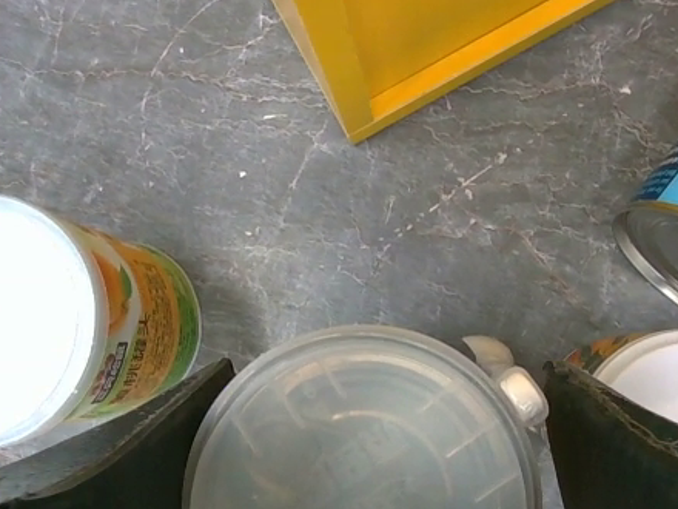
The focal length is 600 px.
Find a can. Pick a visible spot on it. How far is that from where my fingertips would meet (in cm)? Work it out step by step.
Where the fingertips would meet: at (388, 381), depth: about 14.9 cm
Can: at (42, 320), depth: about 17.1 cm
Ahead = object depth - fingertip depth = 17.1 - 14.9 = 2.2 cm
Right of the fingertips: about -10.0 cm
Down from the fingertips: about -1.5 cm
Straight-line distance = sqrt(ahead^2 + right^2 + down^2) = sqrt(2.2^2 + (-10.0)^2 + (-1.5)^2) = 10.3 cm
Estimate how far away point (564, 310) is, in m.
0.247
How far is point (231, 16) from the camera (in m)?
0.263
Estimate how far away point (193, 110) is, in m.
0.261
